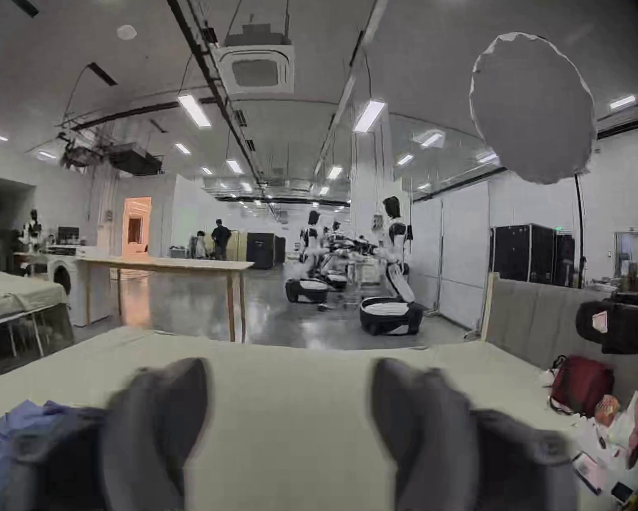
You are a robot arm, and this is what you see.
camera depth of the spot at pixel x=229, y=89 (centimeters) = 280.2
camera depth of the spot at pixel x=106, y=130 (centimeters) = 440.6
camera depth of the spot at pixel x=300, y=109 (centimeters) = 614.6
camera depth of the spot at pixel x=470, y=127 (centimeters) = 596.9
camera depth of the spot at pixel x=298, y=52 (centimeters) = 378.9
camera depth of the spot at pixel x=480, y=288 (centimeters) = 240.5
